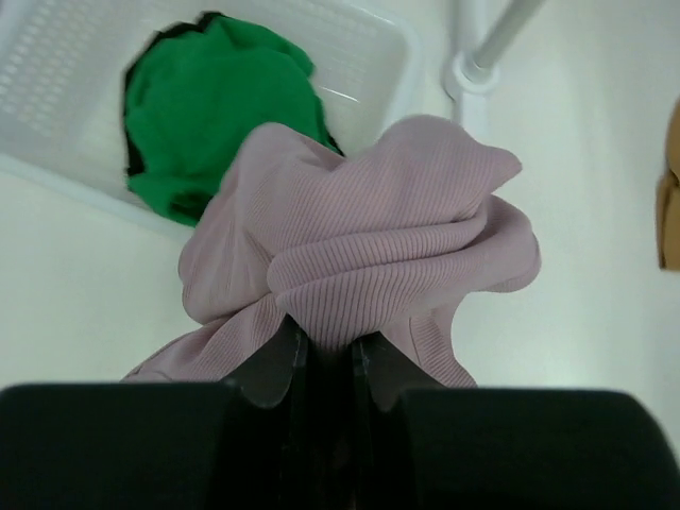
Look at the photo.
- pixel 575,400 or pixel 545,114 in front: pixel 575,400
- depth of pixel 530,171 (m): 0.478
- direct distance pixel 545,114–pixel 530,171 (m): 0.077
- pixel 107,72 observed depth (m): 0.445
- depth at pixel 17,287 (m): 0.412
